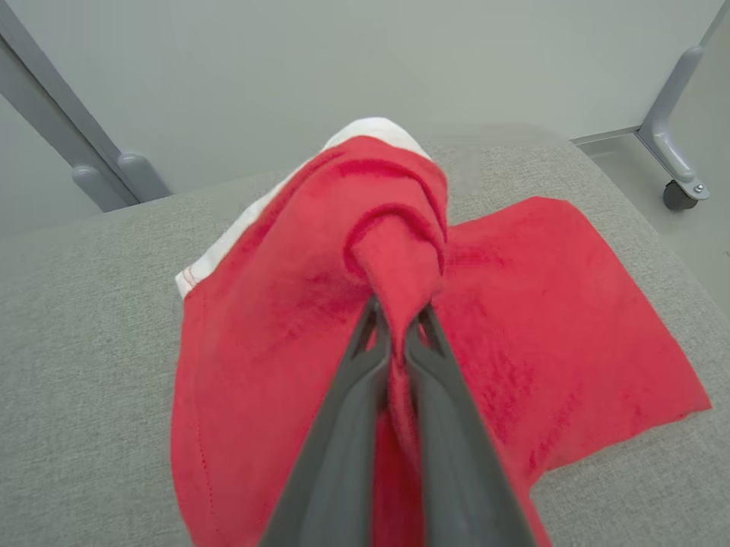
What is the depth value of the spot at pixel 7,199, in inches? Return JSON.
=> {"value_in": 22.7}
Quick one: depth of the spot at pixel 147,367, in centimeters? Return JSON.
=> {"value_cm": 24.0}
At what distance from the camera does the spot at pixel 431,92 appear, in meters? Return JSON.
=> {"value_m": 0.593}
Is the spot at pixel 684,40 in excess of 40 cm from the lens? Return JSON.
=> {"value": true}
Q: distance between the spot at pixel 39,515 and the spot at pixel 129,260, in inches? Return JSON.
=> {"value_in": 6.7}
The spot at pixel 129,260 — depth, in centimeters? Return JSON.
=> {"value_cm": 29.4}
